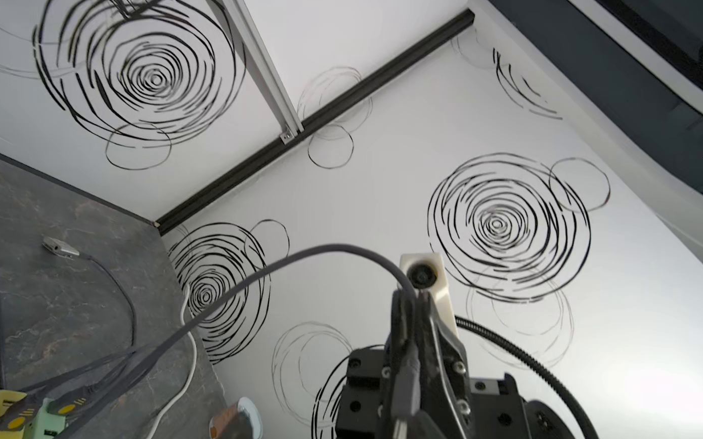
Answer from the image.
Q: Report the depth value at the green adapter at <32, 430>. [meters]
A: ~0.251 meters
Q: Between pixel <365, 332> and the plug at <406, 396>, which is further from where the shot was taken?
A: Pixel <365, 332>
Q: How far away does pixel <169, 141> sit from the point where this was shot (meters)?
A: ~0.681 meters
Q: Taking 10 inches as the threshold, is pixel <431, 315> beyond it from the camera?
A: No
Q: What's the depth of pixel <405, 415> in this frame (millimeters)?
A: ~137 millimeters
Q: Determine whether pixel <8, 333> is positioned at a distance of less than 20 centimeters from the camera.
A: No
